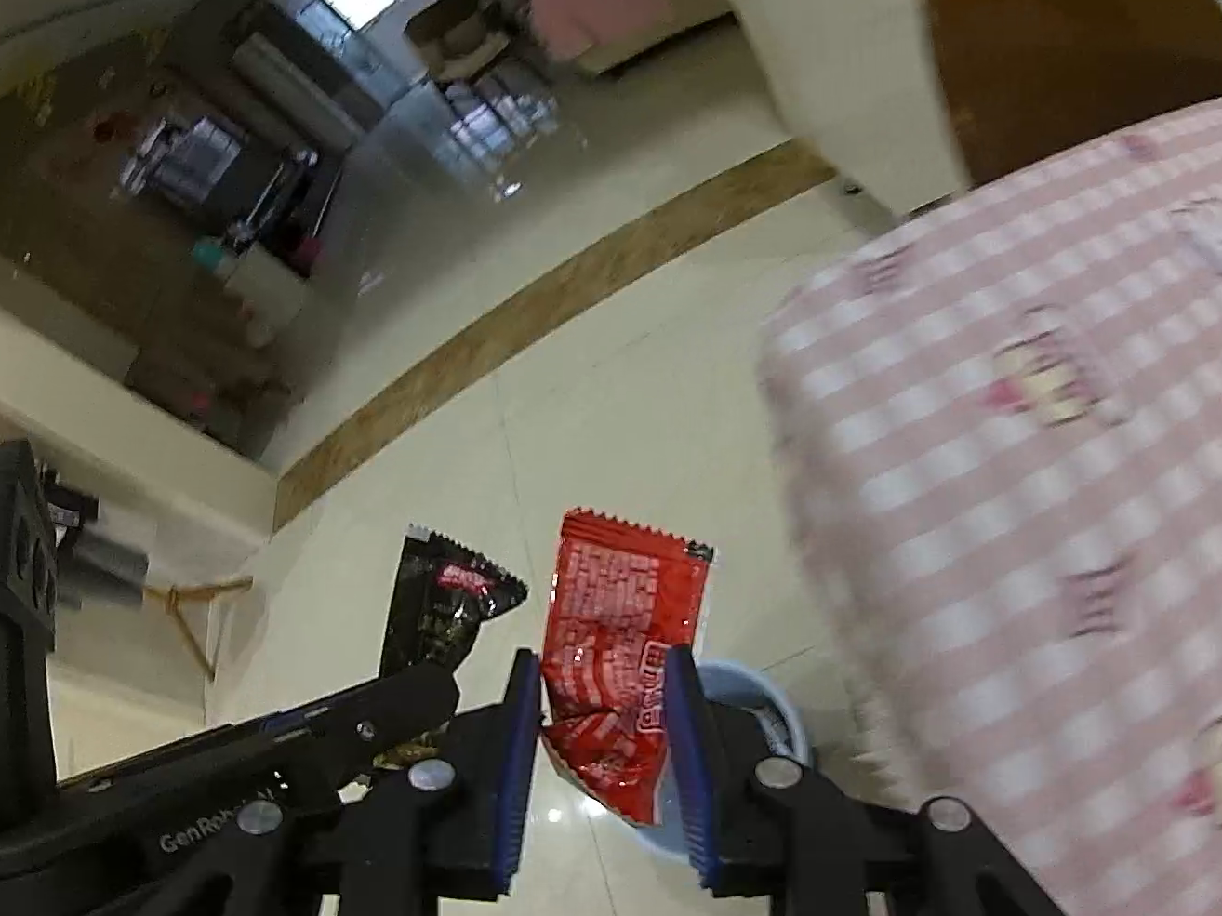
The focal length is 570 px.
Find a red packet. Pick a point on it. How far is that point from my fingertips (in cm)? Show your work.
Where the fingertips would meet: pixel (600, 680), depth ≈ 12.9 cm
Red packet: pixel (630, 586), depth ≈ 12.2 cm
Forward = object depth - fingertip depth = 12.2 - 12.9 = -0.7 cm
Right of the fingertips ≈ 0.6 cm
Down from the fingertips ≈ -2.3 cm
Total distance = √(forward² + right² + down²) = √((-0.7)² + 0.6² + (-2.3)²) = 2.5 cm
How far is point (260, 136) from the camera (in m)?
3.588
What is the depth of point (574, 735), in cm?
11.4
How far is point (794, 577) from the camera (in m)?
0.868
